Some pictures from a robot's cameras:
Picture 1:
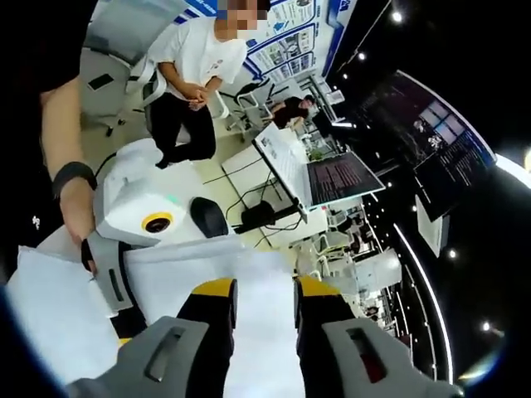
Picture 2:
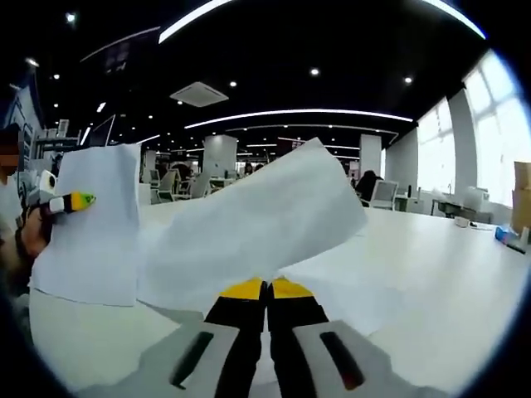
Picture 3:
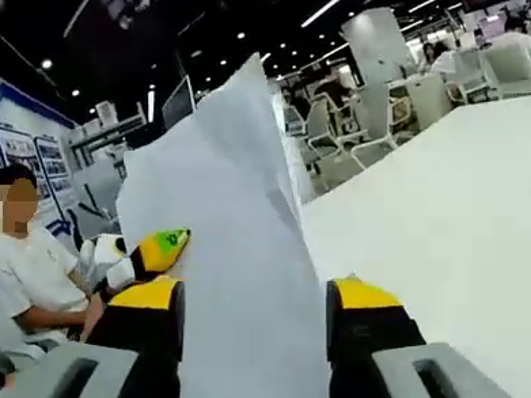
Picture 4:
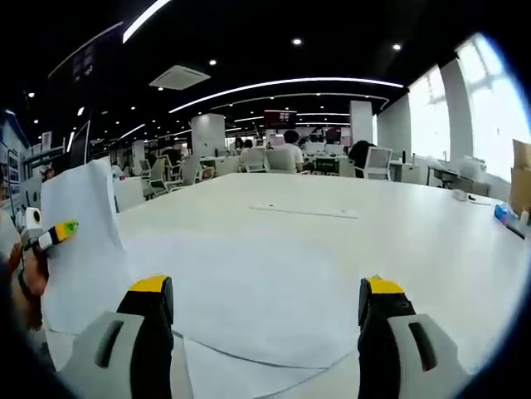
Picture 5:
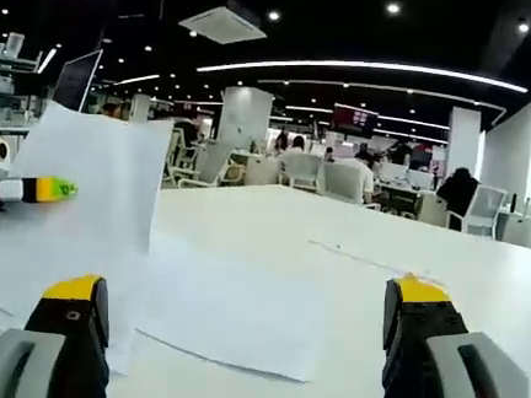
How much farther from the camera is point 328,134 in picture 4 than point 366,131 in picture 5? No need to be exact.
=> 2000 millimetres
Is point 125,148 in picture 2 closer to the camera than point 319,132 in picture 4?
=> yes
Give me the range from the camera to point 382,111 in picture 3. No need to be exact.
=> 1877 millimetres
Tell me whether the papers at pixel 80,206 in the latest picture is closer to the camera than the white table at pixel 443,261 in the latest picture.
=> yes
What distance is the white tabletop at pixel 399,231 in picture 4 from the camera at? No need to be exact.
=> 293 millimetres
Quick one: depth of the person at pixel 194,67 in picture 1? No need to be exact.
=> 591 millimetres
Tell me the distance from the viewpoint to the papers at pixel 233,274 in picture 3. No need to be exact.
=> 209 millimetres
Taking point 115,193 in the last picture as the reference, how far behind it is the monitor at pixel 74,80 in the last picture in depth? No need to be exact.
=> 344 millimetres
